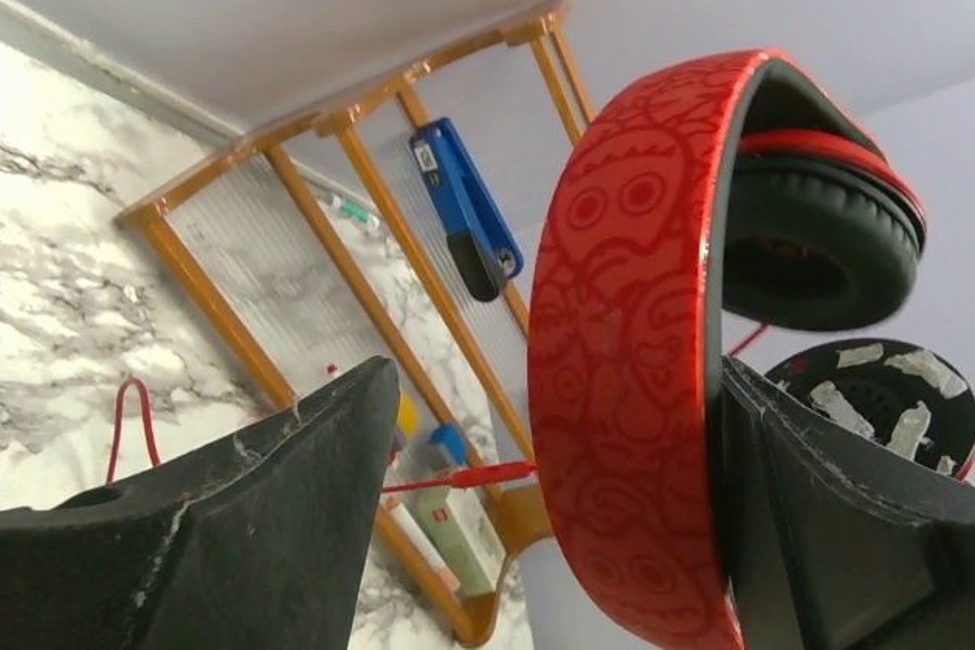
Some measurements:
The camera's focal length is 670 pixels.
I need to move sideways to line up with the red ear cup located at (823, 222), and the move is 69 mm right.
